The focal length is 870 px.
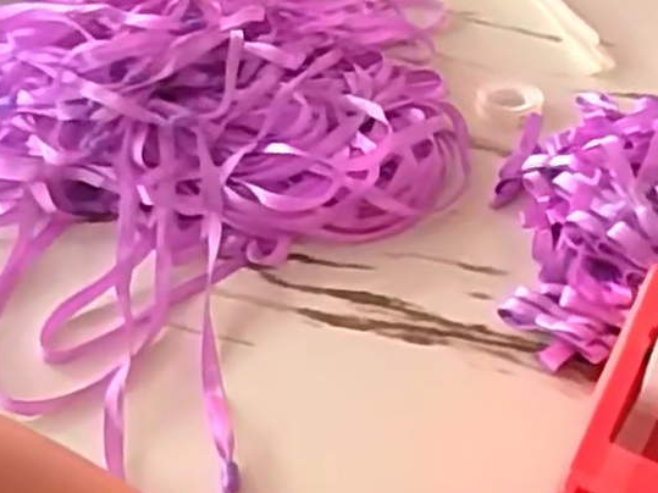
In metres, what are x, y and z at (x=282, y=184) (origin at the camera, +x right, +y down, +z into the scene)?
(-0.027, -0.038, 0.520)

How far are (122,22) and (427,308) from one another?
1.016 feet

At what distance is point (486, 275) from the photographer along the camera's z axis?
49.9cm

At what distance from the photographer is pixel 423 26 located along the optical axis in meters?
0.726

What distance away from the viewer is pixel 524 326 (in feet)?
1.523

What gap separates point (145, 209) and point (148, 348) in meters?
0.110

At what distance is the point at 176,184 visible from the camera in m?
0.523

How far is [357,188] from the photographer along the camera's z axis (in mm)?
509

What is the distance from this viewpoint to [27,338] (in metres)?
0.465

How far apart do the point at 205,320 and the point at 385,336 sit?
98 mm

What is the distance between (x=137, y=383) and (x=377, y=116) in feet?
0.764

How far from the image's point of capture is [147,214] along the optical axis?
0.542 meters

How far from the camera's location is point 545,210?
51.5cm

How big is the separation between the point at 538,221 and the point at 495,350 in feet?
0.324

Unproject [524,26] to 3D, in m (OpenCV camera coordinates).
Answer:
(0.169, -0.190, 0.727)

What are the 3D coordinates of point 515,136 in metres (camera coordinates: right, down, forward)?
(0.133, -0.079, 0.600)

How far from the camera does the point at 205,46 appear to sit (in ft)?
1.905
